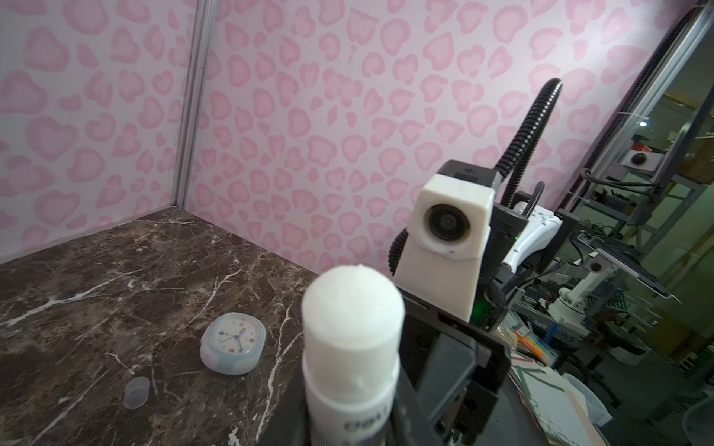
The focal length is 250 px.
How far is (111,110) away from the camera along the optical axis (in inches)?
20.74

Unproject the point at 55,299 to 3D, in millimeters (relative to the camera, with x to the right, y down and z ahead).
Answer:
(-469, 116, 400)

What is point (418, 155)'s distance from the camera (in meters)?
0.68

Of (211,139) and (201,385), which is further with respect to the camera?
(211,139)

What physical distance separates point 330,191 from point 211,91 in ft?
1.39

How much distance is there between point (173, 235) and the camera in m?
0.64

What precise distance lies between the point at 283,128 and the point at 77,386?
2.009 feet

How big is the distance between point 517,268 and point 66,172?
805 millimetres

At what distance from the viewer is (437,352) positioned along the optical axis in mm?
125

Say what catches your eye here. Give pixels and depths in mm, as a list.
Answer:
- pale blue clock (232, 343): 423 mm
- small translucent cap (135, 392): 339 mm
- letter (549, 401): 607 mm

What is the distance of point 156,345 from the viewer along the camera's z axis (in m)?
0.40

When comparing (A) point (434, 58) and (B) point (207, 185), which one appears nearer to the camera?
(A) point (434, 58)

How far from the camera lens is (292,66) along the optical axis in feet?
2.16

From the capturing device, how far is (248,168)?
752mm

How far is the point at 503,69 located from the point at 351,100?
0.37 m

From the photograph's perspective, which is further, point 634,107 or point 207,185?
point 207,185

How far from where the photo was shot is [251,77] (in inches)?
26.72

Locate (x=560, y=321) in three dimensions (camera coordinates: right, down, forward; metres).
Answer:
(0.887, 0.386, 1.037)
